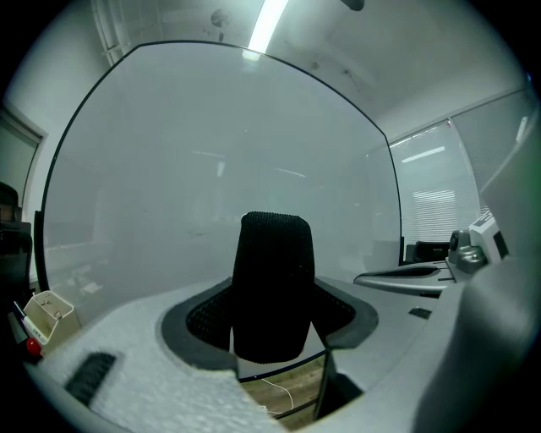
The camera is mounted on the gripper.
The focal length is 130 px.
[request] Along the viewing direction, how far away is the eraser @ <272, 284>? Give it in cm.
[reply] The camera is 9.0 cm from the eraser @ <272, 284>.
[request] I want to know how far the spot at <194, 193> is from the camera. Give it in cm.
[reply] Close to 15.9 cm.
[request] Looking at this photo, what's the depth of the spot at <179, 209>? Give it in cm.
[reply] Roughly 15.4 cm from the viewpoint.
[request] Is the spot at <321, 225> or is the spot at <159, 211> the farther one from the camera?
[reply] It's the spot at <321, 225>.
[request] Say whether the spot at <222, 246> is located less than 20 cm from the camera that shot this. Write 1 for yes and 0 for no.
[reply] 1
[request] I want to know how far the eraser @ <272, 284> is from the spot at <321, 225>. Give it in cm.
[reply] Roughly 17.7 cm in a straight line.
